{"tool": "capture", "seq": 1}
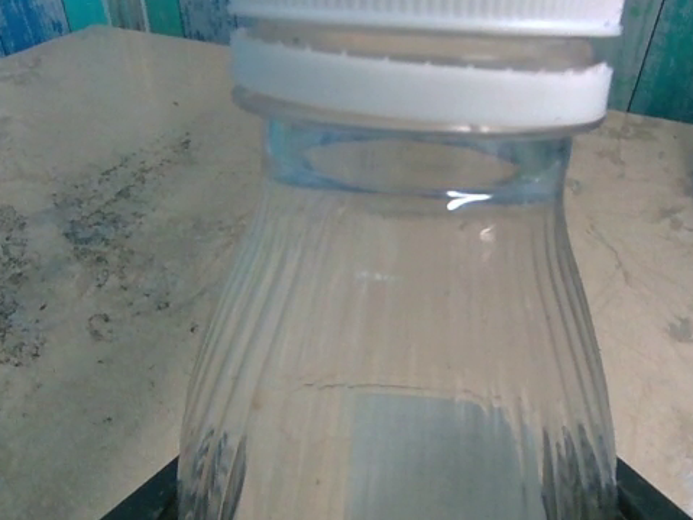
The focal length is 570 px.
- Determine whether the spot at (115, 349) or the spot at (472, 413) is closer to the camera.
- The spot at (472, 413)
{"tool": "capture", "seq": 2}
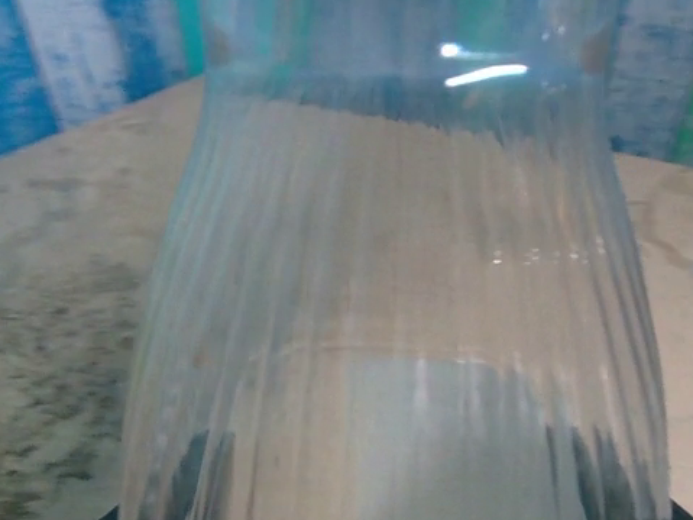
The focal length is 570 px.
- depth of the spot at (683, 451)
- 26.3 centimeters
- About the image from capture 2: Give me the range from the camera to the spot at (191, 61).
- 73.5 centimeters
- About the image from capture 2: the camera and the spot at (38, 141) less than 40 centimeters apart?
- No
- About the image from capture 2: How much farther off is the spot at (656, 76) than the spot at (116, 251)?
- 13.6 centimeters
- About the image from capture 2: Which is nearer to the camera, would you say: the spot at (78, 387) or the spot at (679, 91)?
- The spot at (78, 387)
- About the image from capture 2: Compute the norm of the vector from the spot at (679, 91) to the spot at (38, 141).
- 64.5 centimeters
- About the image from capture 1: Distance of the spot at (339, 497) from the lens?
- 6.3 centimeters
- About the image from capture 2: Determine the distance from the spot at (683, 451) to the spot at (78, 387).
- 31.1 centimeters
